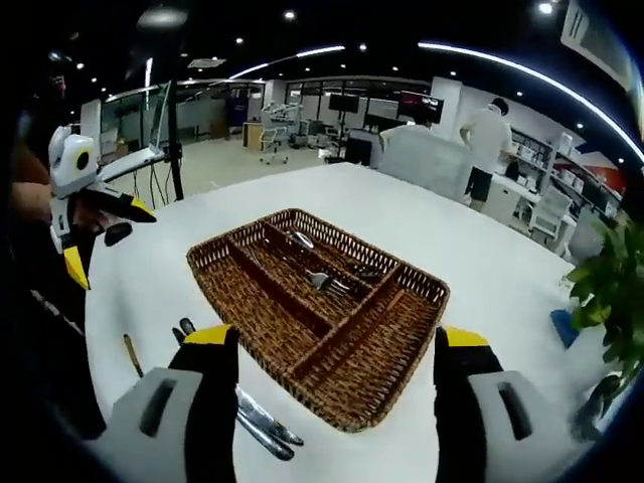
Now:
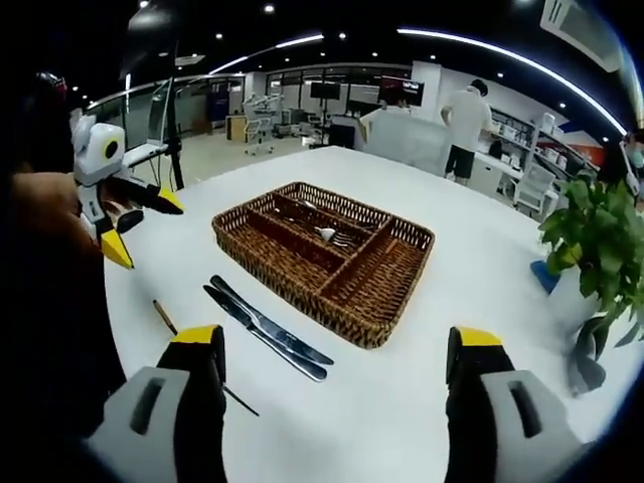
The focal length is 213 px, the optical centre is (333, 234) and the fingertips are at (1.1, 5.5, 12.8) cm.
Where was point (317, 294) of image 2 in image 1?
[288, 375]
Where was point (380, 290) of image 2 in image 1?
[374, 360]
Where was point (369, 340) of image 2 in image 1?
[351, 427]
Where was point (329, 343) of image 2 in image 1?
[301, 421]
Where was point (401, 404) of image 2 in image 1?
out of view
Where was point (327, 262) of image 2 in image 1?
[312, 322]
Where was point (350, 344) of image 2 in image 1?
[327, 425]
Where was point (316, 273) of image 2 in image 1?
[298, 332]
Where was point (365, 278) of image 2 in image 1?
[358, 343]
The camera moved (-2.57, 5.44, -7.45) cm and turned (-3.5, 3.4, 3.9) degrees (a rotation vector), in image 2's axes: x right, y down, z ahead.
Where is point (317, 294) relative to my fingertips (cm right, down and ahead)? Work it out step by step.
In image 1: (288, 375)
Lens distortion: too large to triangulate
Depth by eye ≈ 24.2 cm
Right of the camera ≈ -1.9 cm
Down from the camera ≈ 7.0 cm
From the fingertips = (right, down, depth) − fingertips = (-1.9, 7.0, 24.2) − (1.1, 5.5, 12.8) = (-3.0, 1.5, 11.4) cm
Would the fingertips close on that exact spot? no
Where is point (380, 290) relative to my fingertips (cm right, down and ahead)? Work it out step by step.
In image 1: (374, 360)
Lens distortion: too large to triangulate
Depth by eye ≈ 31.4 cm
Right of the camera ≈ 7.2 cm
Down from the camera ≈ 8.6 cm
From the fingertips = (right, down, depth) − fingertips = (7.2, 8.6, 31.4) − (1.1, 5.5, 12.8) = (6.1, 3.1, 18.6) cm
Would the fingertips close on that exact spot? no
